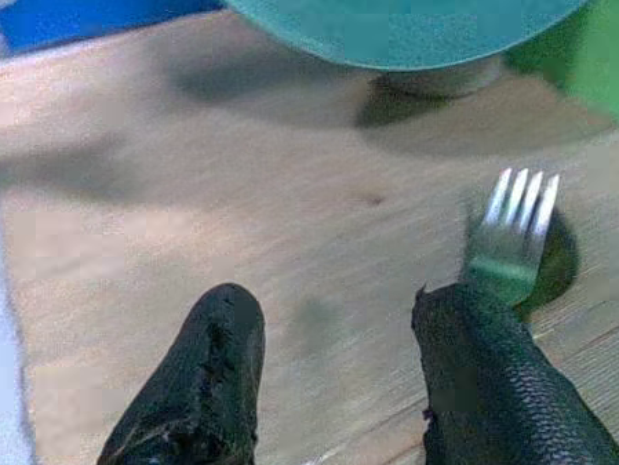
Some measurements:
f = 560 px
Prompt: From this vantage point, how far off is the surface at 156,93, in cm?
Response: 34.5

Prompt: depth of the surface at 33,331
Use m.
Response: 0.194

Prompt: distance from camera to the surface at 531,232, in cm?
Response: 21.7

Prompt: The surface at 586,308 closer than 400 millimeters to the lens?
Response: yes

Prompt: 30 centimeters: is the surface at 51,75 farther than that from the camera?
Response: yes

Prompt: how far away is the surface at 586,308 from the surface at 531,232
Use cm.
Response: 3.8

